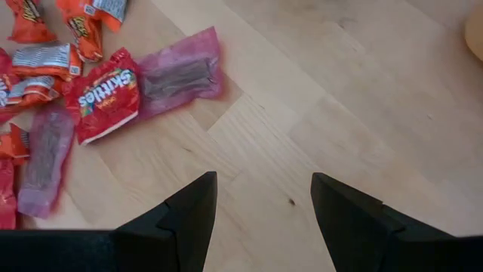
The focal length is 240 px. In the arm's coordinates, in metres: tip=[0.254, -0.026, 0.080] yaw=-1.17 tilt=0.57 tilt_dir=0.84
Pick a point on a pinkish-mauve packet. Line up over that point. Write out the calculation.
Pinkish-mauve packet: at (53, 127)
Spot straight below the gripper: (285, 177)
Gap right in the image ≈ -0.228 m
Gap up in the image ≈ 0.048 m
Image right, in the arm's axes = (cos(yaw), sin(yaw)) = (cos(-1.17), sin(-1.17)) = (0.390, -0.921)
Image up, in the arm's axes = (-sin(yaw), cos(yaw)) = (0.921, 0.390)
Move = gap right × image right + gap up × image up = -0.228 × (0.390, -0.921) + 0.048 × (0.921, 0.390) = (-0.045, 0.229) m
New position = tip + move = (0.254, -0.026) + (-0.045, 0.229) = (0.209, 0.203) m
Distance to move = √((-0.045)² + 0.229²) = 0.233 m
Lined up to begin with (within 0.02 m)? 0.233 ≥ 0.02, so no
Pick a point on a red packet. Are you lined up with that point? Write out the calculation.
Red packet: at (101, 94)
Spot straight below the gripper: (285, 177)
Gap right in the image ≈ -0.170 m
Gap up in the image ≈ 0.076 m
Image right, in the arm's axes = (cos(yaw), sin(yaw)) = (cos(-1.17), sin(-1.17)) = (0.390, -0.921)
Image up, in the arm's axes = (-sin(yaw), cos(yaw)) = (0.921, 0.390)
Move = gap right × image right + gap up × image up = -0.170 × (0.390, -0.921) + 0.076 × (0.921, 0.390) = (0.004, 0.186) m
New position = tip + move = (0.254, -0.026) + (0.004, 0.186) = (0.258, 0.160) m
Distance to move = √(0.004² + 0.186²) = 0.186 m
Lined up (within 0.02 m)? 0.186 ≥ 0.02, so no
